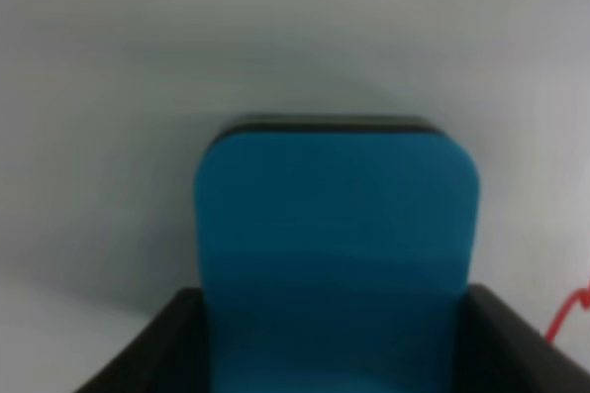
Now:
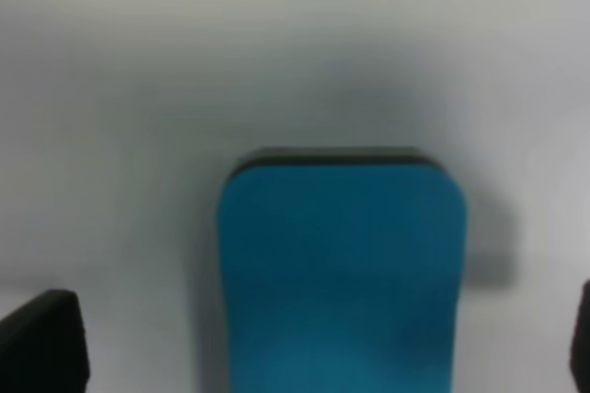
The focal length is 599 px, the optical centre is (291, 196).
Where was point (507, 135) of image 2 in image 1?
out of view
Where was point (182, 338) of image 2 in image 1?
out of view
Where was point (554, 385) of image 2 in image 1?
out of view
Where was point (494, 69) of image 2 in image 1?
out of view
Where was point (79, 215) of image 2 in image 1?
out of view
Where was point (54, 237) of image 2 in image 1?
out of view
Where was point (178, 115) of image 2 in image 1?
out of view
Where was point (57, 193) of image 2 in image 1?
out of view
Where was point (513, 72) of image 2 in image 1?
out of view
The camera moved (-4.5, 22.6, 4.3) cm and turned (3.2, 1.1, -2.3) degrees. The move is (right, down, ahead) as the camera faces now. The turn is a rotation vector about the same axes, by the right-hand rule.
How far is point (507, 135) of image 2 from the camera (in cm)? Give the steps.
Match in image 1: out of view, so can't triangulate
Depth by eye ≈ 15.0 cm
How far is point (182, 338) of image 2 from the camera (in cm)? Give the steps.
Match in image 1: out of view, so can't triangulate
Depth by eye ≈ 16.5 cm
